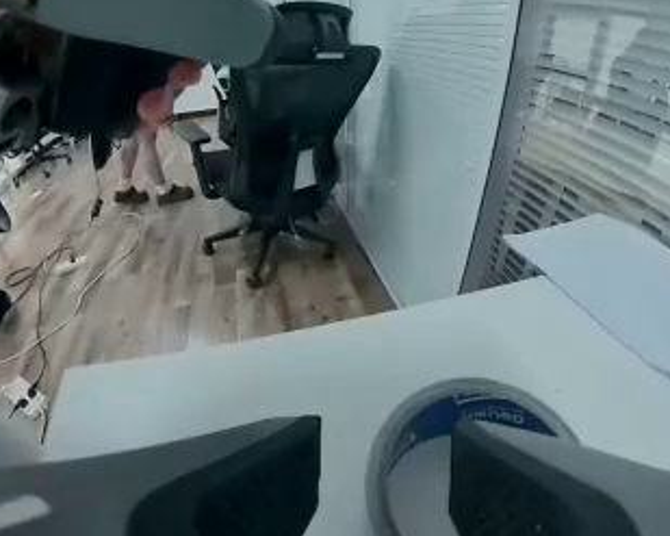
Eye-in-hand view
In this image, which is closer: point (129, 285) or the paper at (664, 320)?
Weighing point (129, 285) against the paper at (664, 320) for camera distance, the nearer is the paper at (664, 320).
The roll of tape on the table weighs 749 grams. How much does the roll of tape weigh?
The roll of tape weighs 749 grams.
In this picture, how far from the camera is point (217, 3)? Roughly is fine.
The distance between the camera and point (217, 3) comes out to 8 cm.
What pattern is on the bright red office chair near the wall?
The chair is black, not red.
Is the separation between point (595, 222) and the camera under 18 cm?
No
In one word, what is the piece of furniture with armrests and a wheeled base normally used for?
Sitting
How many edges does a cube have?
A cube has 12 edges.
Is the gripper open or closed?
The gripper is open, with a gap between its two jaws.
